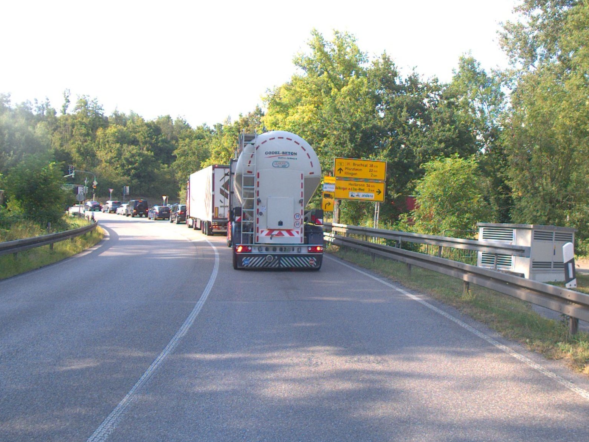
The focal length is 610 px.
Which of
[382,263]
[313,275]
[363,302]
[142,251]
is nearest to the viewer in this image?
[363,302]

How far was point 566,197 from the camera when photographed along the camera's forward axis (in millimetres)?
22168

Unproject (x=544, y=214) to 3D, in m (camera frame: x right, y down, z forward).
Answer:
(9.18, -0.22, 22.07)

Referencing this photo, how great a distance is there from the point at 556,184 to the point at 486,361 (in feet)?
59.1

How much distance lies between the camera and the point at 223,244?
97.4 feet

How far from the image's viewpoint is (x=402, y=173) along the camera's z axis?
37.7 meters

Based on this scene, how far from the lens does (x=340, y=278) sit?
15407mm

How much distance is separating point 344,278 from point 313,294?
339 cm

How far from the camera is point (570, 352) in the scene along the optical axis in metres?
6.80

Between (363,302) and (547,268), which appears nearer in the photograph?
(363,302)

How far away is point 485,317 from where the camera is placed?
9.22m

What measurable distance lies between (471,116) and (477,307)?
131 ft

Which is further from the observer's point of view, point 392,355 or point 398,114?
point 398,114

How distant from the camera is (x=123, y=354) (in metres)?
6.92

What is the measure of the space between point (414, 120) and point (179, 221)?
26.1 meters

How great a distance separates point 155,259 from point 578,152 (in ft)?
52.6

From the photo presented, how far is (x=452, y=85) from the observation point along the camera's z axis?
4250 centimetres

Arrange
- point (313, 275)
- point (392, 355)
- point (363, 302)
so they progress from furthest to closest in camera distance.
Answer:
1. point (313, 275)
2. point (363, 302)
3. point (392, 355)

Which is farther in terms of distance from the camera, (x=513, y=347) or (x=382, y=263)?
(x=382, y=263)

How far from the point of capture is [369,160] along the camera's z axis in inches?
1243

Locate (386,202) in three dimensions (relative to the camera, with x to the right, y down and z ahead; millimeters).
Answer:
(5797, -1091, 38199)

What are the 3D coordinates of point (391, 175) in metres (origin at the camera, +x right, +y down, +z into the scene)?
(5.80, -2.59, 36.45)

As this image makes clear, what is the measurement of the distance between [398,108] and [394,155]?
405 cm
